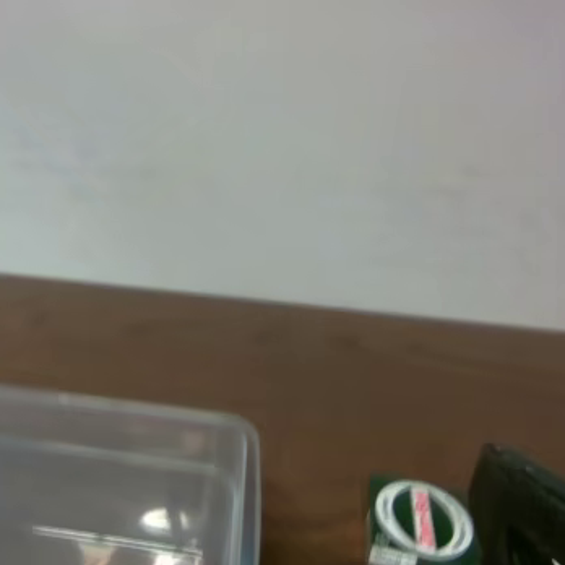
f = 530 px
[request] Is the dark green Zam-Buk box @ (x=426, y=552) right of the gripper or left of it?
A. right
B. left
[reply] A.
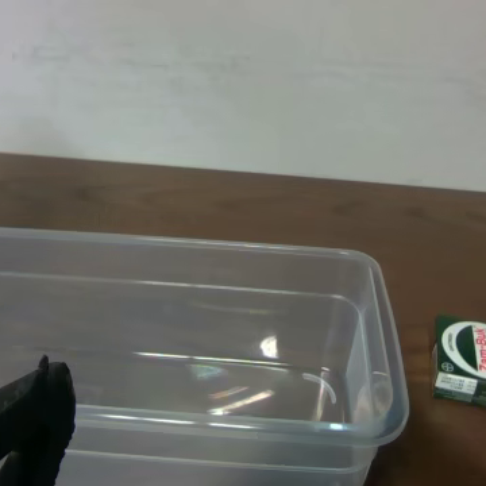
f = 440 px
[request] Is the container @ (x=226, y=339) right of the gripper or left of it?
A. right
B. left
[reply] B.
